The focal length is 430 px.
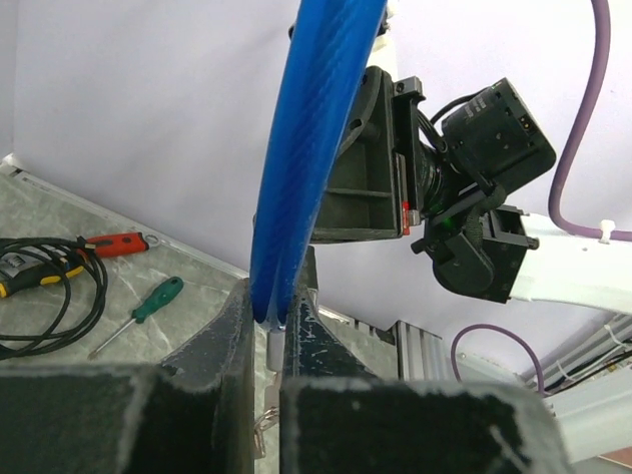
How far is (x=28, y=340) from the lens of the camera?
455 mm

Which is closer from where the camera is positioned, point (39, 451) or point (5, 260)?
point (39, 451)

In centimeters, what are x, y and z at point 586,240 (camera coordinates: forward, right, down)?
(34.9, 21.3, 0.2)

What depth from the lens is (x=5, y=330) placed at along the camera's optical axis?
0.464 meters

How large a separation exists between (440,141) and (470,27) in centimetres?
27.0

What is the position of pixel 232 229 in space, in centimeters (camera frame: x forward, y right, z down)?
(70.8, -13.8, -1.1)

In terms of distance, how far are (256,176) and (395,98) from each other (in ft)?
1.337

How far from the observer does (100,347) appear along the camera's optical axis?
0.501 m

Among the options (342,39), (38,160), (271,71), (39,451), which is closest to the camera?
(39,451)

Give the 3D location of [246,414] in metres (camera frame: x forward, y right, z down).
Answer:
(0.077, -0.013, 0.032)

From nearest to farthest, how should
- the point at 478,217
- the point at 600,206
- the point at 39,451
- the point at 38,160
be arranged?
the point at 39,451 → the point at 478,217 → the point at 600,206 → the point at 38,160

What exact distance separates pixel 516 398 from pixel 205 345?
6.7 centimetres

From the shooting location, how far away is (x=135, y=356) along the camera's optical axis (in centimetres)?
51.6

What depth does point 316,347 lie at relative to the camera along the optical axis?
8.8 centimetres

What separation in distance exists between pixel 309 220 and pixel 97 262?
21.37 inches

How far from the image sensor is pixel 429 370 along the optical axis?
74.1 centimetres

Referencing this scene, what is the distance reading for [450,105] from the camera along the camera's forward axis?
359 millimetres

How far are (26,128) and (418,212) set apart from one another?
65.2 cm

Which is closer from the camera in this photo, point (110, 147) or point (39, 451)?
point (39, 451)

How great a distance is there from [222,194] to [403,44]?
1.098 ft

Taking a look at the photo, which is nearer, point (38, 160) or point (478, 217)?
point (478, 217)

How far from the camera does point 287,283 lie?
10.8 centimetres

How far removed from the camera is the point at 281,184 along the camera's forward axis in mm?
86
